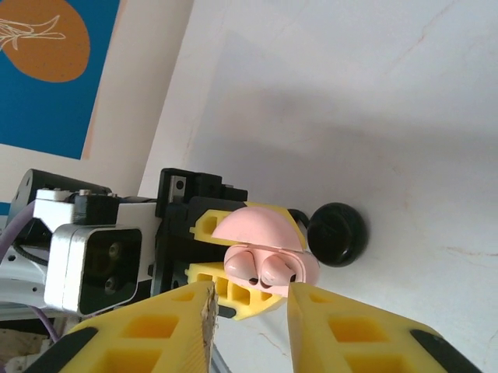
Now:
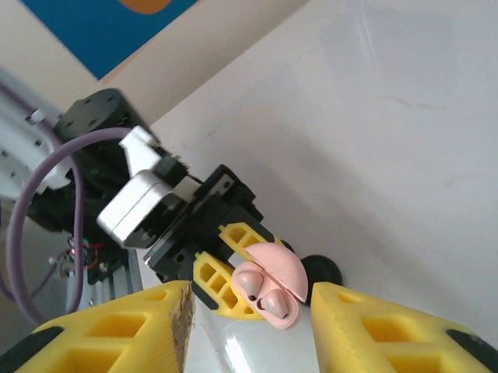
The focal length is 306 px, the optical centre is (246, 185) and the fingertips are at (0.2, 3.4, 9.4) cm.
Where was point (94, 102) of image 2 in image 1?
[21, 193]
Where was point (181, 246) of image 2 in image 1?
[171, 273]
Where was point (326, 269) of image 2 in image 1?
[340, 217]
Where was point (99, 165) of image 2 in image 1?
[45, 249]
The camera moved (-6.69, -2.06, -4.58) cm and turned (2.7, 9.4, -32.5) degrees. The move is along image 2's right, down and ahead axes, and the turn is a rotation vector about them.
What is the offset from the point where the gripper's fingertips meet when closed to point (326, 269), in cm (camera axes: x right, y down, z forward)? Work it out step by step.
Same point in image 1: (340, 217)
Lens distortion: small
With the camera's turn undone = (340, 217) rotated by (-2.7, -9.4, 32.5) degrees = (256, 261)
Shift in x = 256 − 326 = -70 px
Pixels from centre = 256 − 246 = 10 px
Depth = (focal length × move right − pixels from centre × move ahead) / shift = (306 × (-6.69) − 10 × (-4.58)) / (-70) = (-2047.14 − (-45.8)) / (-70) = -2001.34 / (-70) = 28.6 cm
Right of the camera = (x − centre x) × depth / focal length = (326 − 246) × 28.6 / 306 = 7.5 cm
Down from the camera = (y − centre y) × depth / focal length = (269 − 185) × 28.6 / 306 = 7.9 cm
Offset = (right, down, depth) − fingertips = (7.5, 7.9, 28.6) − (0.2, 3.4, 9.4) = (7.3, 4.5, 19.2) cm
Is that point where the fingertips would close? no
